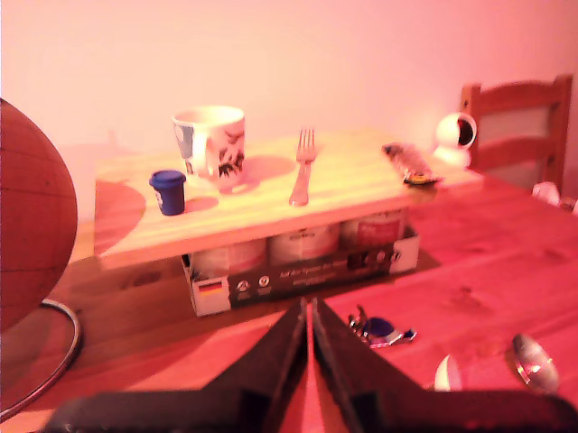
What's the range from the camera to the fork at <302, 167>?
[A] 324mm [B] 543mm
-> [B]
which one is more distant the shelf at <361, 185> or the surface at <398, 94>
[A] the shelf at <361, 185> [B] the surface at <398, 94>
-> [B]
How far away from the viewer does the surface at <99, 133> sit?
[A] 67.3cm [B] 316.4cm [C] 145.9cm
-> [A]
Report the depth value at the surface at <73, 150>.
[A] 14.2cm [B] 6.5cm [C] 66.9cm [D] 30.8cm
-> [C]
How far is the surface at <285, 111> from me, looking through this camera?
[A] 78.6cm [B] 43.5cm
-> [A]
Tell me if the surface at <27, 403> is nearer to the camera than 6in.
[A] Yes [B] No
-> [B]
